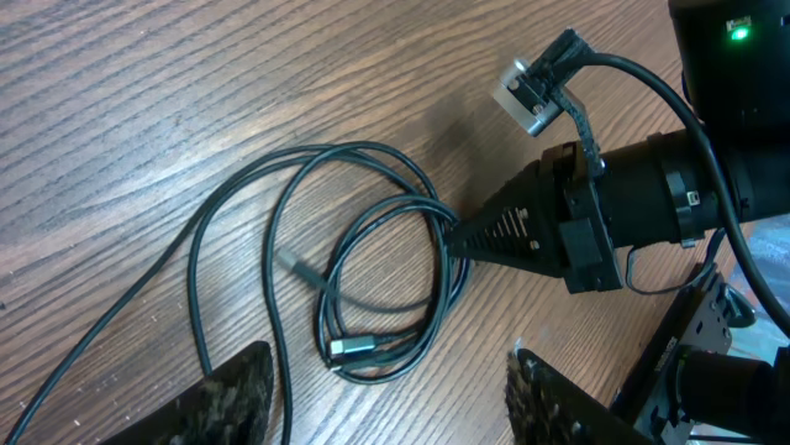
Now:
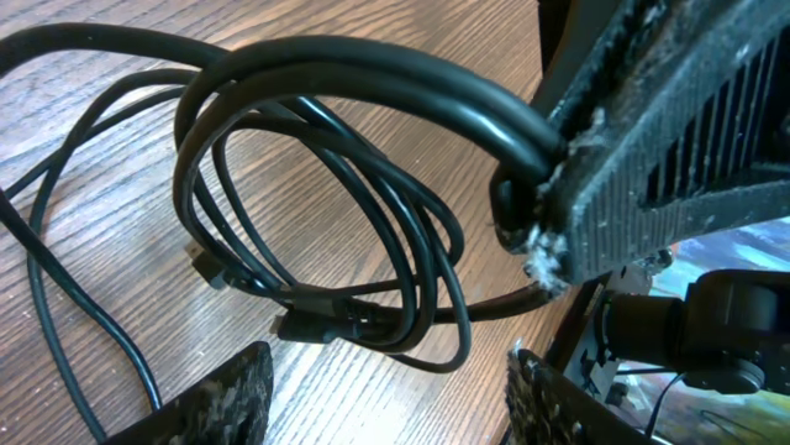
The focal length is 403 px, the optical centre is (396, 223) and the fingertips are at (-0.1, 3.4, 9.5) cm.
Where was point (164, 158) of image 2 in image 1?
[272, 187]
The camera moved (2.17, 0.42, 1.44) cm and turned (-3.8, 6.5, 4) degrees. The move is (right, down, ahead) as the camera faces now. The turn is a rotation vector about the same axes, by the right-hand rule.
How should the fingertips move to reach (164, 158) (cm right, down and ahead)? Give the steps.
In image 1: (272, 187)
Lens distortion: small
Without the rotation = (272, 187) rotated by (3.8, -6.5, -4) degrees = (215, 169)
Shift in x = 215 - 164 = 51 px
Pixels from centre = 215 - 396 = -181 px
Depth = (focal length × move right - pixels from centre × move ahead) / shift = (403 × 2.17 - (-181) × 1.44) / 51 = (874.51 - (-260.64)) / 51 = 1135.15 / 51 = 22.3 cm
Right of the camera = (x - centre x) × depth / focal length = (164 - 396) × 22.3 / 403 = -12.8 cm
Down from the camera = (y - centre y) × depth / focal length = (158 - 223) × 22.3 / 403 = -3.6 cm
Offset = (right, down, depth) - fingertips = (-12.8, -3.6, 22.3) - (-0.1, 3.4, 9.5) = (-12.7, -7.0, 12.8) cm
Is that point where the fingertips would close? no
